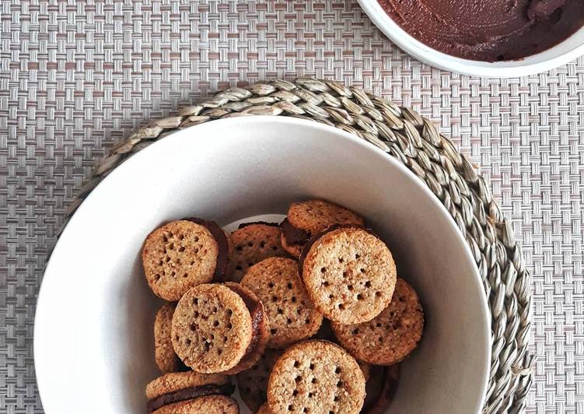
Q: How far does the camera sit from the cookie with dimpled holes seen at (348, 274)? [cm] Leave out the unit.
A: 47.0
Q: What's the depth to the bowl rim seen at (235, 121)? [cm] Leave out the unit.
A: 44.5
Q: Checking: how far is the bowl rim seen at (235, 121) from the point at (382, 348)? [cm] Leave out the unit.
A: 13.7
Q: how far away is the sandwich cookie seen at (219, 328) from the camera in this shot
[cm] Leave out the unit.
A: 46.2
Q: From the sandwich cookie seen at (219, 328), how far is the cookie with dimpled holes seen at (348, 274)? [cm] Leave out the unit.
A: 6.8
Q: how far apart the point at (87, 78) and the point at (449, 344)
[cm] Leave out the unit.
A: 23.4
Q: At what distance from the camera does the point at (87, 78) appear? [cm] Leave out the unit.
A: 51.2
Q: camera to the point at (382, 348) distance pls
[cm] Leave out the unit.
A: 48.2
